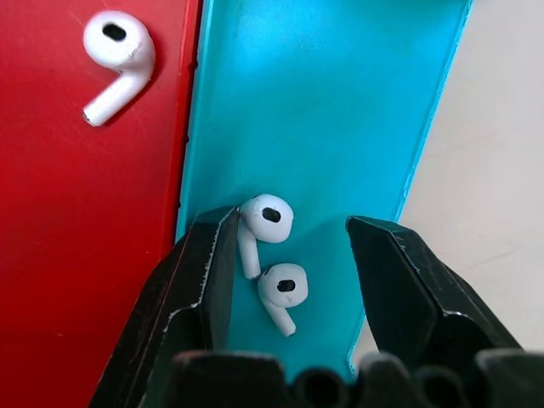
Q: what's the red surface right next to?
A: The red surface is right next to the blue tray.
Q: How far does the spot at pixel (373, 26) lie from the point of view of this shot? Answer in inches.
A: Roughly 3.9 inches.
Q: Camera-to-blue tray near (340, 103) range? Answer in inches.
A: Roughly 4.0 inches.
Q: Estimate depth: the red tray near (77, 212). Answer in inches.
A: Roughly 3.9 inches.
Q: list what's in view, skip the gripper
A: white earbuds, blue tray, red tray, pale surface
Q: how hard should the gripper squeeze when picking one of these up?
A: lightly, just enough to hold
